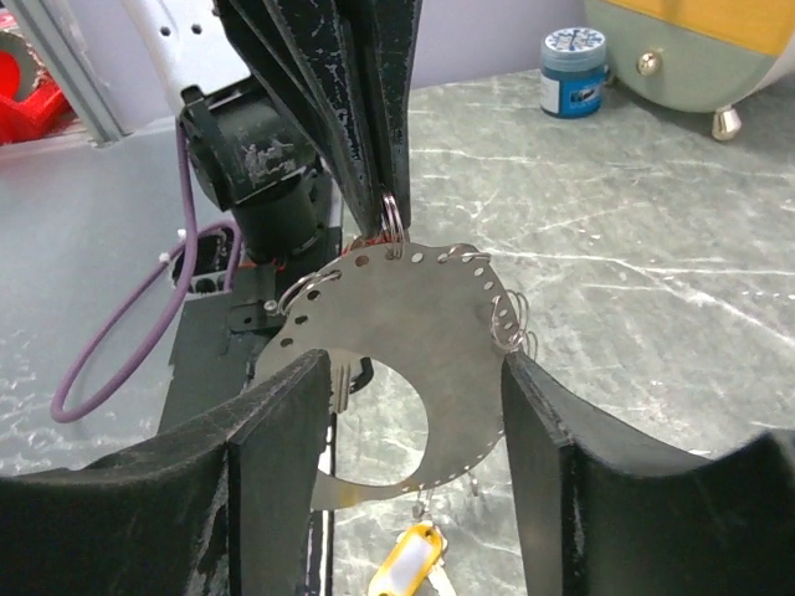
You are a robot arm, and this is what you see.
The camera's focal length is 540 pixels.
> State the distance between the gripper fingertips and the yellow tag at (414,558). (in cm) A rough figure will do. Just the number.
18
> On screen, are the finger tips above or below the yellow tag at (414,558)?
above
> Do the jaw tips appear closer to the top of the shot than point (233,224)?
no
